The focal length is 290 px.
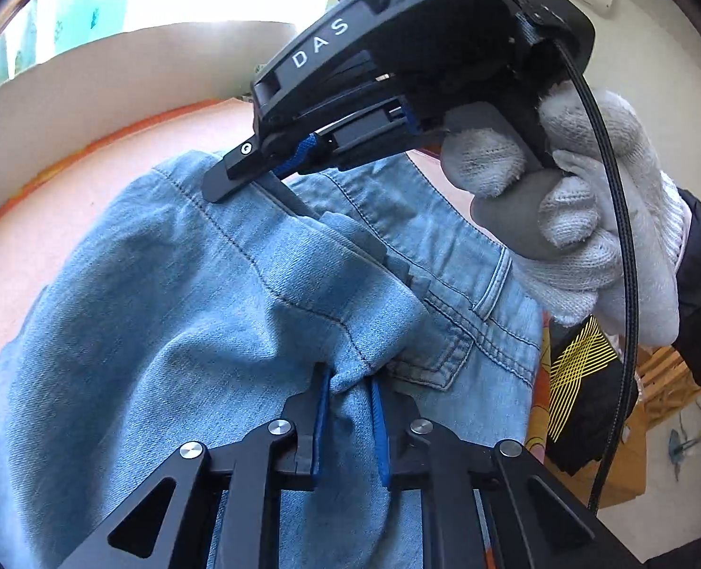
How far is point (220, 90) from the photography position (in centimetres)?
52.5

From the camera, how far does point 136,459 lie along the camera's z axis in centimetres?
7.4

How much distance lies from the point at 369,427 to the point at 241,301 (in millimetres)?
74

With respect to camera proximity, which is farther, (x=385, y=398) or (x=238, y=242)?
(x=238, y=242)

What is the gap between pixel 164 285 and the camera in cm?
11.7

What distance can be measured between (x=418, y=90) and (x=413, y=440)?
12.1 centimetres

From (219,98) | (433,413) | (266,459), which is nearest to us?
(266,459)

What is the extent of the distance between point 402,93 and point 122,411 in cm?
17.0

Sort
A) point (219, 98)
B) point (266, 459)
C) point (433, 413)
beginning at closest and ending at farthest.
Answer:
1. point (266, 459)
2. point (433, 413)
3. point (219, 98)

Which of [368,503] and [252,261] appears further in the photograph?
[252,261]

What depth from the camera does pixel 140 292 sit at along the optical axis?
0.111 metres

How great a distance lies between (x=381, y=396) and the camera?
0.099 metres

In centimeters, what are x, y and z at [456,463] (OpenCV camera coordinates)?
(2.8, 4.6, 6.1)

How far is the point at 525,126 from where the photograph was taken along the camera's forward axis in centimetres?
8.4

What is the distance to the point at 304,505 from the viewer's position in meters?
0.082

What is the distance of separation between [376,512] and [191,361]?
9.3 cm

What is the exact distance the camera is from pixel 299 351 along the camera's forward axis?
114mm

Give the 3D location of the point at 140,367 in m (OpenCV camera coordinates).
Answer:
(-0.091, 0.035, 0.098)

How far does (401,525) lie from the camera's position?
84 mm

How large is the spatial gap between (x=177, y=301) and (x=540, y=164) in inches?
6.38

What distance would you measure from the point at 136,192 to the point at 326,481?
0.168 meters

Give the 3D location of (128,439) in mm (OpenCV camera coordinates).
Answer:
(-89, 60, 79)

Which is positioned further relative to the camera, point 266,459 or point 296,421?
point 296,421
